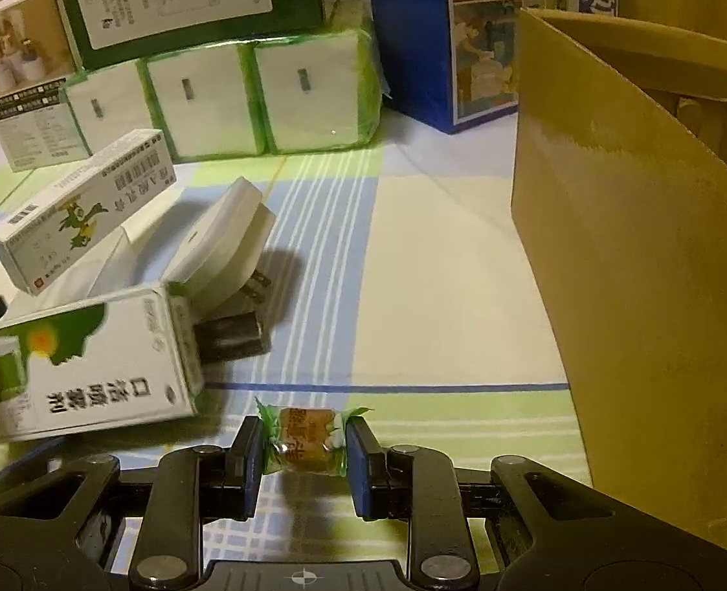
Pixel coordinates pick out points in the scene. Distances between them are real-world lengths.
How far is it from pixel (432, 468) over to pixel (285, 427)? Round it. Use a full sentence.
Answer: The actual distance between pixel (432, 468) and pixel (285, 427) is close to 2 inches.
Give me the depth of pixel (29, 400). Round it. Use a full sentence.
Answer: The distance from the camera to pixel (29, 400) comes out to 7 inches.
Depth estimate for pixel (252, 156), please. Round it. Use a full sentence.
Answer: The depth of pixel (252, 156) is 15 inches.
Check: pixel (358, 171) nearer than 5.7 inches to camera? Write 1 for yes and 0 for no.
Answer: 0
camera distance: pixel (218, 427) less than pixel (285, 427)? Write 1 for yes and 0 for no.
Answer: 0
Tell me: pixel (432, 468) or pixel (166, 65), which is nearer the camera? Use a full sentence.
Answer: When pixel (432, 468) and pixel (166, 65) are compared by distance to the camera, the closer is pixel (432, 468).
